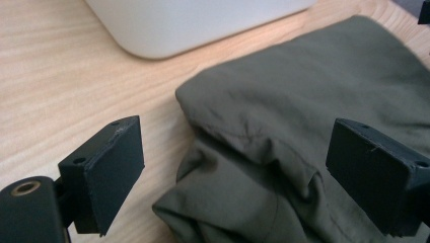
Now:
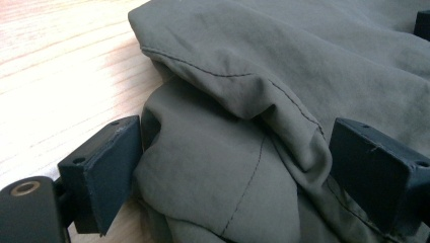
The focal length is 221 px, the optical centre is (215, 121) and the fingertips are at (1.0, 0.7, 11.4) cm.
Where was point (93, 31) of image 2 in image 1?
[140, 93]
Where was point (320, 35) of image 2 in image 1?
[314, 95]
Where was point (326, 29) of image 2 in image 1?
[318, 90]
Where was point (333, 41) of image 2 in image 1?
[324, 98]
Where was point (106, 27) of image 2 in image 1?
[150, 89]
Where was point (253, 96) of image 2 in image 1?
[265, 152]
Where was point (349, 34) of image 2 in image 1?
[336, 93]
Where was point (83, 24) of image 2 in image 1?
[132, 87]
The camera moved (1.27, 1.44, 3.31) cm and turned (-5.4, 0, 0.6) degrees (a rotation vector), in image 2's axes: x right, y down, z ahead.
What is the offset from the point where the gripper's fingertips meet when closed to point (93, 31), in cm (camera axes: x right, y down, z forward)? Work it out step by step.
Match in image 1: (140, 93)
Lens distortion: small
With the camera's turn undone = (140, 93) rotated by (5.4, 0, -0.6) degrees = (138, 72)
Shift in x = 138 - 93 = 45 px
Pixels from centre = 138 - 215 = -77 px
Depth = (focal length * move right - pixels from centre * move ahead) / shift = (221 * 1.27 - (-77) * 3.31) / 45 = (280.67 - (-254.87)) / 45 = 535.54 / 45 = 11.9 cm
Right of the camera = (x - centre x) * depth / focal length = (93 - 215) * 11.9 / 221 = -6.6 cm
Down from the camera = (y - centre y) * depth / focal length = (31 - 121) * 11.9 / 221 = -4.8 cm
Offset = (right, down, depth) - fingertips = (-6.6, -4.8, 11.9) - (1.0, 0.7, 11.4) = (-7.6, -5.5, 0.5) cm
Between the fingers? no
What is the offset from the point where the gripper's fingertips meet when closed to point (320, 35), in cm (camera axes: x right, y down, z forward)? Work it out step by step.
Match in image 1: (314, 95)
Lens distortion: small
With the camera's turn undone = (314, 95) rotated by (5.4, 0, -0.6) degrees = (315, 73)
Shift in y = 73 - 35 = 38 px
Pixels from centre = 73 - 121 = -48 px
Depth = (focal length * move down - pixels from centre * move ahead) / shift = (221 * 1.44 - (-48) * 3.31) / 38 = (318.24 - (-158.88)) / 38 = 477.12 / 38 = 12.6 cm
Right of the camera = (x - centre x) * depth / focal length = (320 - 215) * 12.6 / 221 = 6.0 cm
Down from the camera = (y - centre y) * depth / focal length = (35 - 121) * 12.6 / 221 = -4.9 cm
Offset = (right, down, depth) - fingertips = (6.0, -4.9, 12.6) - (1.0, 0.7, 11.4) = (5.0, -5.6, 1.2) cm
Between the fingers? no
